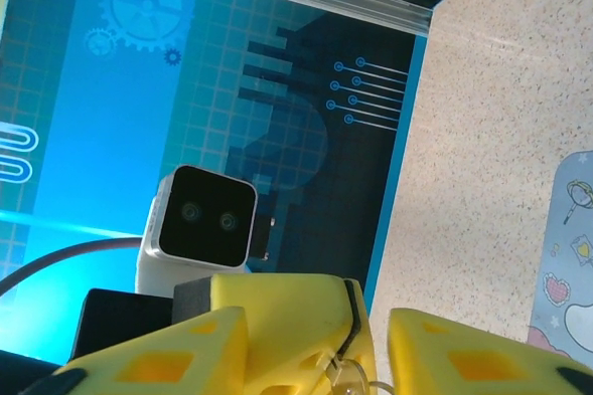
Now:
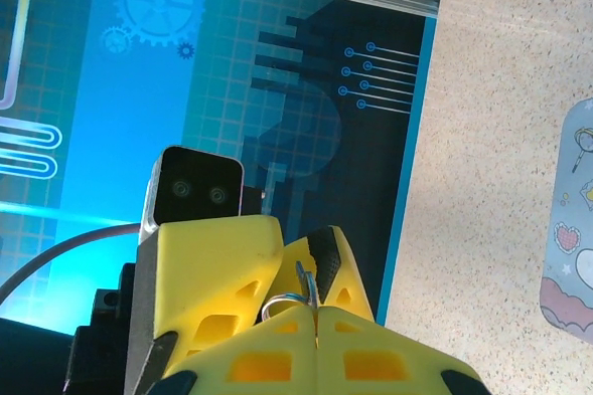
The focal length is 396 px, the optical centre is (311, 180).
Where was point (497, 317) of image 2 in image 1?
hidden
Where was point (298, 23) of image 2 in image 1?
[288, 35]
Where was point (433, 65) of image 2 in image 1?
[422, 85]
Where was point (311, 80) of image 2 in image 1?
[299, 93]
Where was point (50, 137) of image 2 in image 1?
[26, 139]
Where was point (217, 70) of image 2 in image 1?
[204, 78]
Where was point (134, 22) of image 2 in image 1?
[120, 25]
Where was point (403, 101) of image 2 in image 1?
[390, 117]
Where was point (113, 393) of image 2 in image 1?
moved
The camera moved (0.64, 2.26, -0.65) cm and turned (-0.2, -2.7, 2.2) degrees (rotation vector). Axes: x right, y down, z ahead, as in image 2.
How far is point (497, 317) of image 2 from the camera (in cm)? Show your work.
In image 1: hidden, so can't triangulate
Depth ≈ 38.3 cm
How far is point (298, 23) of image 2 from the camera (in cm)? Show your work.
In image 1: (288, 35)
Lens distortion: small
Corrected for the turn = (288, 35) rotated by (0.2, 2.7, -2.2) degrees = (301, 34)
Parallax in y = 34 - 23 = 11 px
Pixels from centre = 34 - 180 = -146 px
Depth = (focal length · move down - pixels from centre · move ahead) / parallax = (396 · 2.26 - (-146) · (-0.65)) / 11 = (894.96 - 94.9) / 11 = 800.06 / 11 = 72.7 cm
